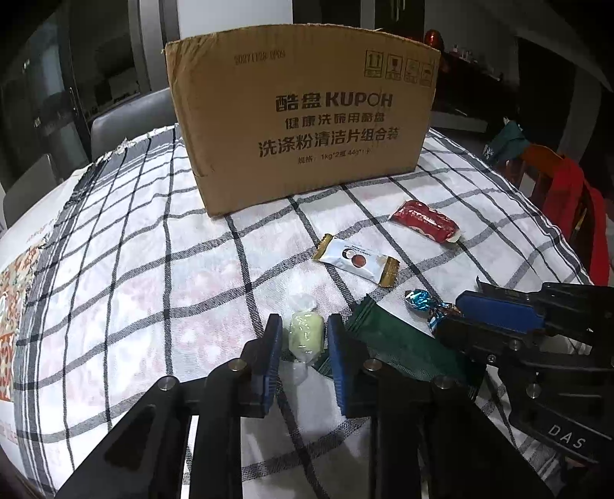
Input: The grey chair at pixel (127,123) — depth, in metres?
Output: 0.410m
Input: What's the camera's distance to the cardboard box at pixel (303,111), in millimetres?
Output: 146mm
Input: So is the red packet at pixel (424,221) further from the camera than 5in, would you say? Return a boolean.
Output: true
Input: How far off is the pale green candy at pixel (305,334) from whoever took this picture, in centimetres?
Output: 11.9cm
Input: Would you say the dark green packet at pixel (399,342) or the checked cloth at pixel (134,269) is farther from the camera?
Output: the checked cloth
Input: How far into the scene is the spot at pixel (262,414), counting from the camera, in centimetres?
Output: 6.4cm
